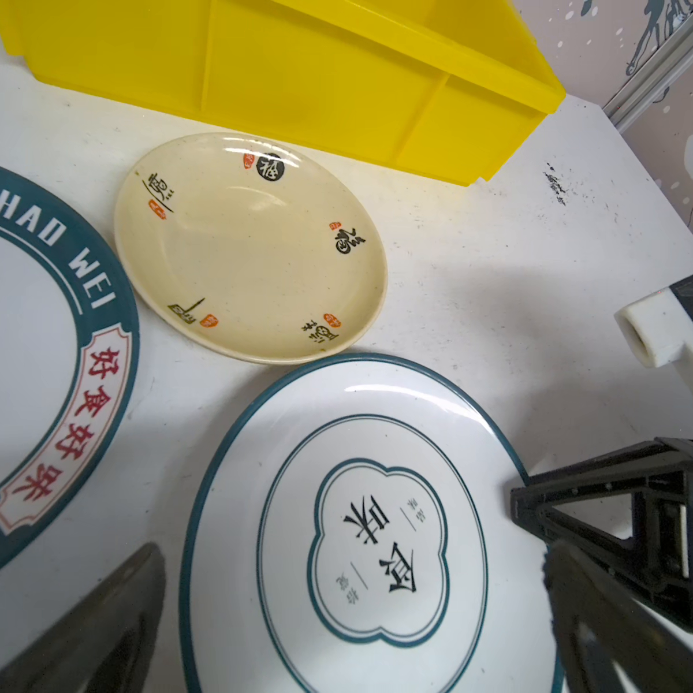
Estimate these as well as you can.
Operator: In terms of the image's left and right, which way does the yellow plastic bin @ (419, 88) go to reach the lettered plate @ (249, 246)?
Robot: Left.
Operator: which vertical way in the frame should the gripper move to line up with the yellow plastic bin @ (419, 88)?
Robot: Up.
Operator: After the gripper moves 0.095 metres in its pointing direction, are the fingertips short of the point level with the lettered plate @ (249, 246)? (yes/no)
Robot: Yes.
